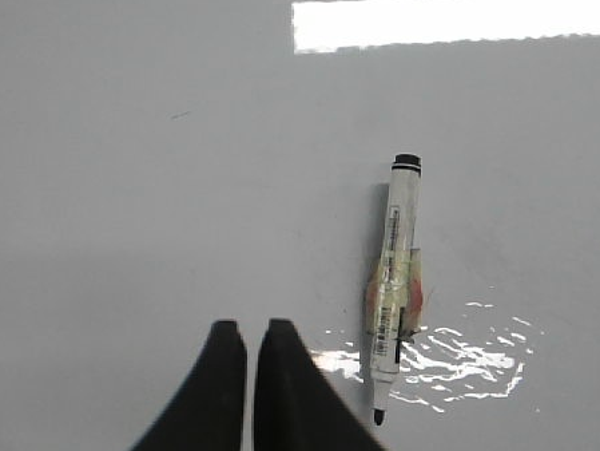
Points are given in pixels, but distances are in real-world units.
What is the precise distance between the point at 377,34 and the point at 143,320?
0.695 feet

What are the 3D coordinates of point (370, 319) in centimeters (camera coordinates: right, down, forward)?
(3.6, 4.8, 35.0)

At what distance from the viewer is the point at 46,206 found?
1.194ft

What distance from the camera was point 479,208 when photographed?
376 millimetres

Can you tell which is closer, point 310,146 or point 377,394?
point 377,394

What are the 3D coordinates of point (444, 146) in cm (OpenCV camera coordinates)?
(8.2, -4.5, 37.9)

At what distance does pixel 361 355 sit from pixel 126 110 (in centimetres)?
19.0

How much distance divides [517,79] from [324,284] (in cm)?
16.2

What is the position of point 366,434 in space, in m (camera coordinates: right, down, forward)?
(0.008, 0.024, 0.081)

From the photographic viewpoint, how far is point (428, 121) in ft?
1.250

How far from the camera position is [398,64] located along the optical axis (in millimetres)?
384

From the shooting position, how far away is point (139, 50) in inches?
14.90

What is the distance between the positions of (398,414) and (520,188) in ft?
0.460

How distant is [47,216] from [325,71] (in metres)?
0.179

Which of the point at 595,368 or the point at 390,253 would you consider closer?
the point at 390,253

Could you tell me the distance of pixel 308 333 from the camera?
0.362 m

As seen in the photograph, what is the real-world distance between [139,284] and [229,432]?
293 mm

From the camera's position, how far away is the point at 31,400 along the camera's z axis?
351 mm

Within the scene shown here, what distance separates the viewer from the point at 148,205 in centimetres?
36.7

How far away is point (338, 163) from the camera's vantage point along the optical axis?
1.232 ft

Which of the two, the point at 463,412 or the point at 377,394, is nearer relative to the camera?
the point at 377,394
